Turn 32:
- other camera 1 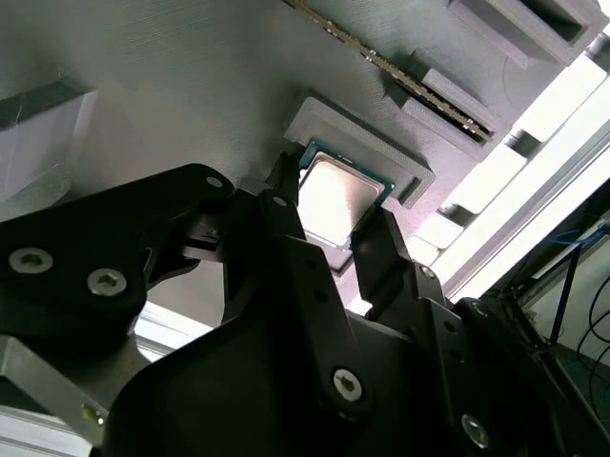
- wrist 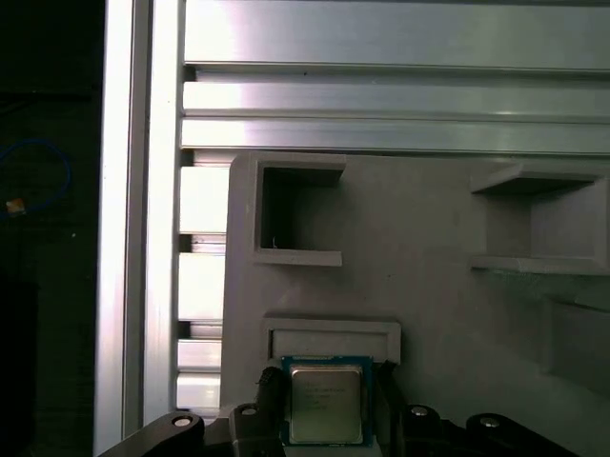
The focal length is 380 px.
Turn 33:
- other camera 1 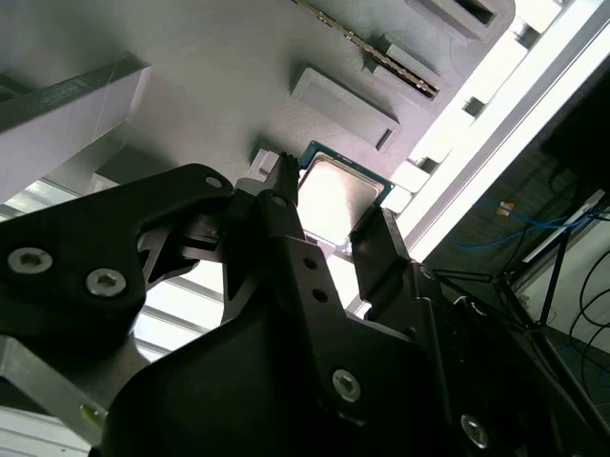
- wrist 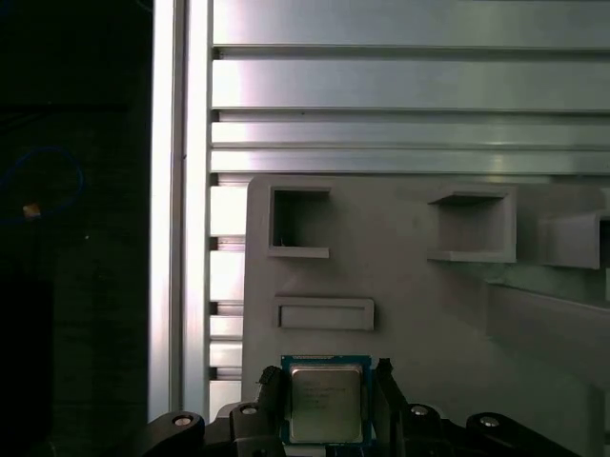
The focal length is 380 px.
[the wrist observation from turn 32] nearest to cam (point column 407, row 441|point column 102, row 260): point column 407, row 441
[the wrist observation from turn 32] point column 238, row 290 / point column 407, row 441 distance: 95 millimetres
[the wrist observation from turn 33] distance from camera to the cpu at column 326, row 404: 151 millimetres
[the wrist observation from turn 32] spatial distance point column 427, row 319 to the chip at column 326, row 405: 59 millimetres
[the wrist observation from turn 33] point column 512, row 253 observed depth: 187 millimetres
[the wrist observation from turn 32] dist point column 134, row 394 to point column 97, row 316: 40 millimetres
